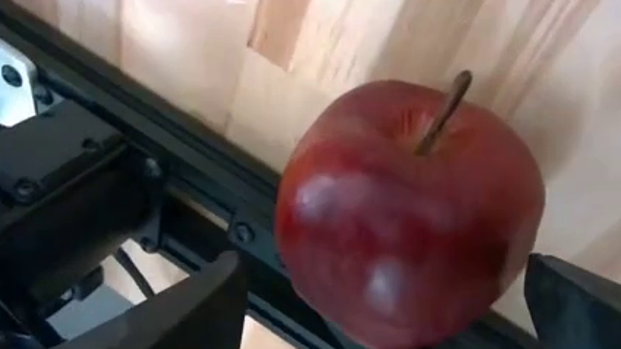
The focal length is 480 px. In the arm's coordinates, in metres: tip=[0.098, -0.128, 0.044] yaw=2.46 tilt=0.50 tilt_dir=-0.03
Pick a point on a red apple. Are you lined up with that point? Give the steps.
Red apple: at (407, 216)
Spot straight below the gripper: (389, 273)
Error right in the picture ≈ 0.002 m
Error up in the picture ≈ 0.013 m
Picture right, in the arm's axes = (cos(yaw), sin(yaw)) = (cos(2.46), sin(2.46)) = (-0.777, 0.630)
Picture up, in the arm's axes = (-sin(yaw), cos(yaw)) = (-0.630, -0.777)
Move = error right × picture right + error up × picture up = 0.002 × (-0.777, 0.630) + 0.013 × (-0.630, -0.777) = (-0.010, -0.009) m
New position = tip + move = (0.098, -0.128) + (-0.010, -0.009) = (0.088, -0.137) m
Length of the move = √((-0.010)² + (-0.009)²) = 0.013 m
Lined up (within 0.02 m)? 0.013 < 0.02, so yes
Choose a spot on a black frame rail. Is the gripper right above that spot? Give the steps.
Black frame rail: at (166, 216)
Spot straight below the gripper: (389, 273)
Error right in the picture ≈ -0.116 m
Error up in the picture ≈ -0.054 m (as if seen from straight overhead; perspective puts the point's pixel above the landing spot)
Picture right, in the arm's axes = (cos(yaw), sin(yaw)) = (cos(2.46), sin(2.46)) = (-0.777, 0.630)
Picture up, in the arm's axes = (-sin(yaw), cos(yaw)) = (-0.630, -0.777)
Move = error right × picture right + error up × picture up = -0.116 × (-0.777, 0.630) + (-0.054) × (-0.630, -0.777) = (0.124, -0.031) m
New position = tip + move = (0.098, -0.128) + (0.124, -0.031) = (0.222, -0.159) m
Length of the move = √(0.124² + (-0.031)²) = 0.128 m
Lined up (within 0.02 m)? 0.128 ≥ 0.02, so no
